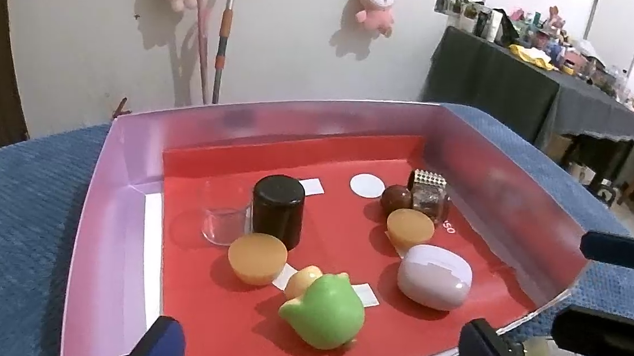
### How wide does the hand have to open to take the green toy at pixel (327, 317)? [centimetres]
3.8

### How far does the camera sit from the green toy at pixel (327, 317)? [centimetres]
17.7

